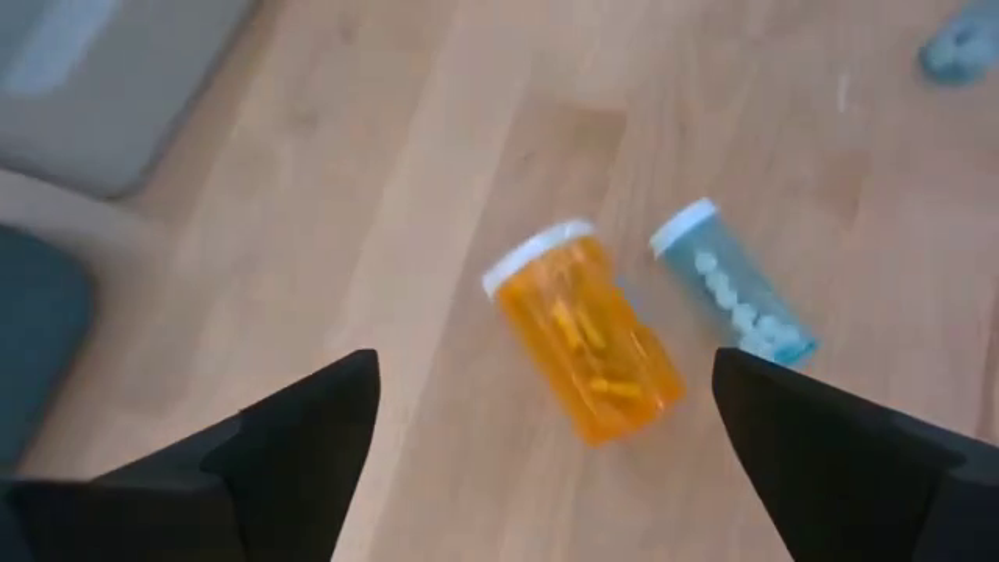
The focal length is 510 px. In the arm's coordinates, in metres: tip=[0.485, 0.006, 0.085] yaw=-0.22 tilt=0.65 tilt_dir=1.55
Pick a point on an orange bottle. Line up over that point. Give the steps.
Orange bottle: pixel (601, 358)
Going straight down, the gripper lands at: (561, 394)
Offset right in the image ≈ 0.012 m
Offset up in the image ≈ 0.010 m
Image right, in the arm's axes = (cos(yaw), sin(yaw)) = (cos(-0.22), sin(-0.22)) = (0.976, -0.218)
Image up, in the arm's axes = (-sin(yaw), cos(yaw)) = (0.218, 0.976)
Move = offset right * image right + offset up * image up = 0.012 * (0.976, -0.218) + 0.010 * (0.218, 0.976) = (0.014, 0.007) m
Goal = tip + move = (0.485, 0.006) + (0.014, 0.007) = (0.499, 0.013) m
Length of the move = sqrt(0.014^2 + 0.007^2) = 0.016 m
Lined up before moving (within 0.02 m)? 0.016 < 0.02, so yes
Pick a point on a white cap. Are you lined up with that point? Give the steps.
White cap: pixel (698, 211)
Going straight down, the gripper lands at: (561, 394)
Offset right in the image ≈ 0.049 m
Offset up in the image ≈ 0.061 m
Image right, in the arm's axes = (cos(yaw), sin(yaw)) = (cos(-0.22), sin(-0.22)) = (0.976, -0.218)
Image up, in the arm's axes = (-sin(yaw), cos(yaw)) = (0.218, 0.976)
Move = offset right * image right + offset up * image up = 0.049 * (0.976, -0.218) + 0.061 * (0.218, 0.976) = (0.061, 0.049) m
Goal = tip + move = (0.485, 0.006) + (0.061, 0.049) = (0.546, 0.055) m
Length of the move = sqrt(0.061^2 + 0.049^2) = 0.078 m
Lined up (within 0.02 m)? 0.078 >= 0.02, so no
